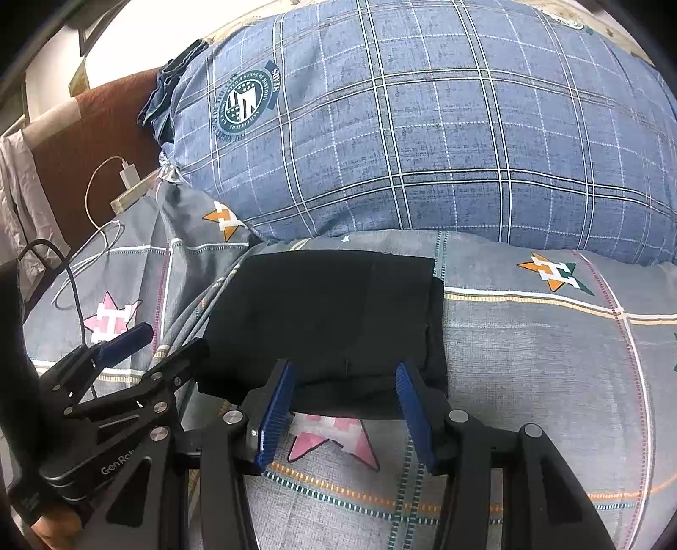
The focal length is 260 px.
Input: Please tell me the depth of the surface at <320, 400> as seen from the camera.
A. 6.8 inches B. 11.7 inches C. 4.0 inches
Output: A
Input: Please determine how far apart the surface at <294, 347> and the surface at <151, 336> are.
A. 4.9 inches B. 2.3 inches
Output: A
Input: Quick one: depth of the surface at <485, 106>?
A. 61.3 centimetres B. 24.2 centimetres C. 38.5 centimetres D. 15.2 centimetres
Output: B
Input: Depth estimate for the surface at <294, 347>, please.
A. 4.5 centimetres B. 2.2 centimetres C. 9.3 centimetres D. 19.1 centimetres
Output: D
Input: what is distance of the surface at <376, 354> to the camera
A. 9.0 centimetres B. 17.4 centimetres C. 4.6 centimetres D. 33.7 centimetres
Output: B
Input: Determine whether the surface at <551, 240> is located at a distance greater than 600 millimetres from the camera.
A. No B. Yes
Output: A
